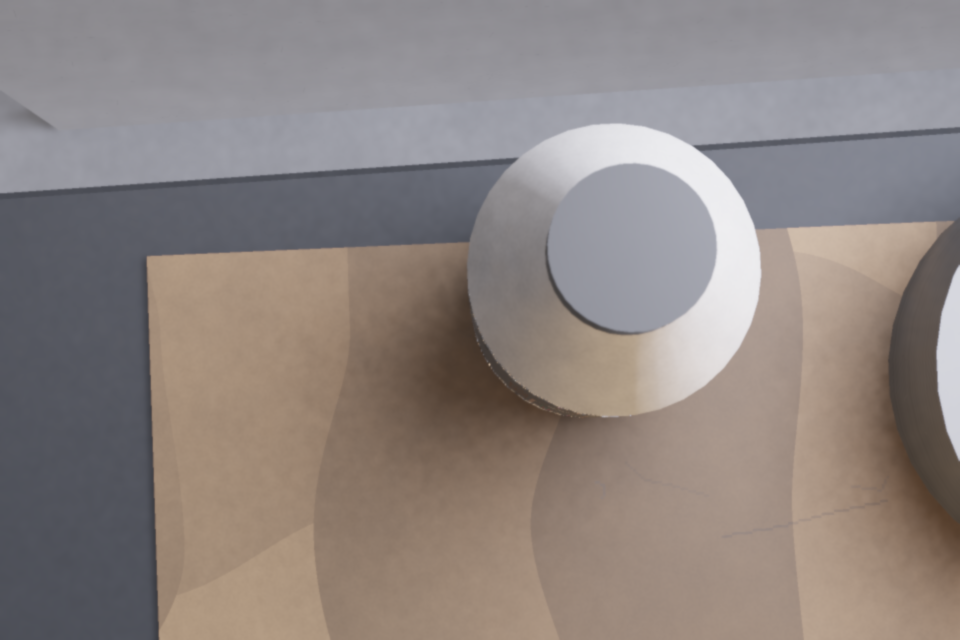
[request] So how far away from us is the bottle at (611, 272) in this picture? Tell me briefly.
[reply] Around 30.1 centimetres.
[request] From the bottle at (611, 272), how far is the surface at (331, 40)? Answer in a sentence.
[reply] I'd say 84.1 centimetres.
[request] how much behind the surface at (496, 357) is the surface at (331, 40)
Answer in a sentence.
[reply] The gap is 77.0 centimetres.
